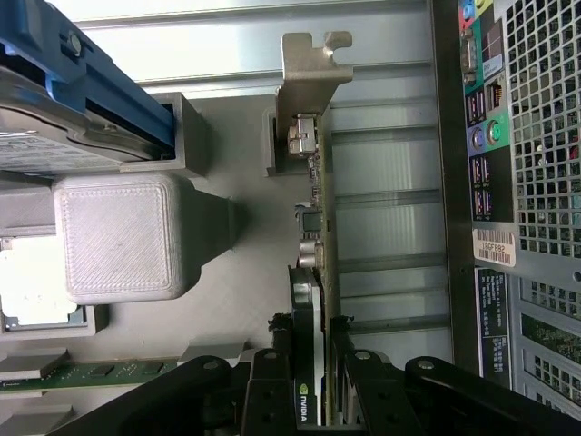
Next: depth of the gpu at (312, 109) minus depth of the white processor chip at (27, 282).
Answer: -5.5 centimetres
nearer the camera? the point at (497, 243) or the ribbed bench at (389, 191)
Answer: the point at (497, 243)
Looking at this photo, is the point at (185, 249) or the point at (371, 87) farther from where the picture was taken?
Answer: the point at (371, 87)
